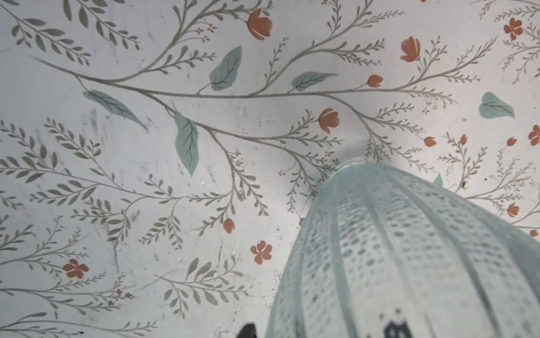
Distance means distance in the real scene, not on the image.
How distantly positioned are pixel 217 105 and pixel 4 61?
0.406ft

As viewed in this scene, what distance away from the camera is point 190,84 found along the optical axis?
0.214 meters

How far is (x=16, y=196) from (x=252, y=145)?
154 mm

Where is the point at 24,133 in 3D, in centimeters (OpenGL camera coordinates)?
(-15.0, 2.1, -22.3)

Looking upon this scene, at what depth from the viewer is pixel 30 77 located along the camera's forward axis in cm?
21.5

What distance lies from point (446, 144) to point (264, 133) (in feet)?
0.455

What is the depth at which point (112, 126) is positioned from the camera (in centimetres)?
22.1

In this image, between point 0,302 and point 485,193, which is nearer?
point 485,193

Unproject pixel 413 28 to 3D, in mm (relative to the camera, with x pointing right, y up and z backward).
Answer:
(101, 92, -202)

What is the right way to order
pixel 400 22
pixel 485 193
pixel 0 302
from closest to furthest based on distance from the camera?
pixel 400 22 → pixel 485 193 → pixel 0 302

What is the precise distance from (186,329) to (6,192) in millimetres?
148

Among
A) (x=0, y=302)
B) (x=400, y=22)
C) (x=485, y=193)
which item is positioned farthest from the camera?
(x=0, y=302)

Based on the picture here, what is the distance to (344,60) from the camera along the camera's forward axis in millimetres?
208

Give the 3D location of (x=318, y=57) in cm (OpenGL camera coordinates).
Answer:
(3.5, 7.1, -20.8)

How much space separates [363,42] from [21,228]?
0.846 ft

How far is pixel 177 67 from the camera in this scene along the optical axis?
0.695 ft

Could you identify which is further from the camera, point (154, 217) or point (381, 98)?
point (154, 217)

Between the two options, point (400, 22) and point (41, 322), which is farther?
point (41, 322)

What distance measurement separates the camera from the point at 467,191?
227 mm

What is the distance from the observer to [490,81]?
208 mm

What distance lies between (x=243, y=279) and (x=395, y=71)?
0.184 meters

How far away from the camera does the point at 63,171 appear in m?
0.228

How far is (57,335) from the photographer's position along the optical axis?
25.4 cm
